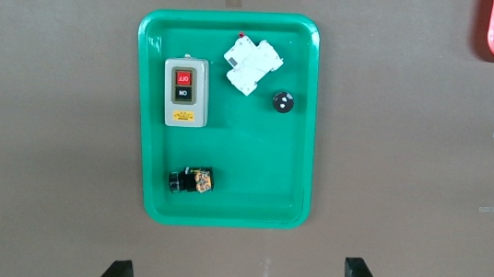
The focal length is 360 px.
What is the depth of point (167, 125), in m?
0.567
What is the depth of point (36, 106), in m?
0.567
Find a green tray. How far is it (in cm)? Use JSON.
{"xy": [257, 147], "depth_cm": 57.5}
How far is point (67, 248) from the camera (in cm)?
61.8
